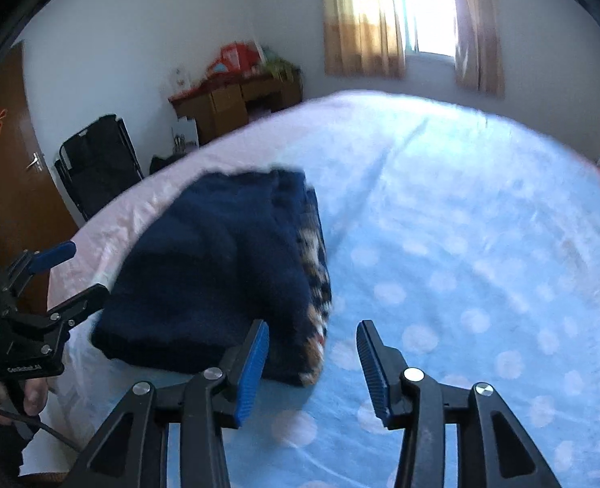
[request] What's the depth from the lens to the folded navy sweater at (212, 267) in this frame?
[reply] 0.213m.
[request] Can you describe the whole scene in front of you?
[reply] I'm looking at a room with a pale blue, spotted cloth spread over a wide surface, with a dark navy folded fabric item lying on it. Behind it are a black chair, a brown wooden desk with things piled on top, a door and a window with curtains. My gripper's black and blue fingers are at the bottom, and another gripper and part of a hand show at the left.
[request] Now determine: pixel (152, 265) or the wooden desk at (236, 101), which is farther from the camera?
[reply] The wooden desk at (236, 101).
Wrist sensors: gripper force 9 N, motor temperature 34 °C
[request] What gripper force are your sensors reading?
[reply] My gripper force reading is 9 N.
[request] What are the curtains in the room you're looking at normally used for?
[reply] They are normally used to cover a window, to block light and give privacy.
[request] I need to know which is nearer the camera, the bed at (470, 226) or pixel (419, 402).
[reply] Pixel (419, 402).
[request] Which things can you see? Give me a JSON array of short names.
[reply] ["dark navy folded fabric", "light blue spotted cloth", "black chair", "wooden desk", "door", "window", "curtains", "gripper fingers", "hand"]
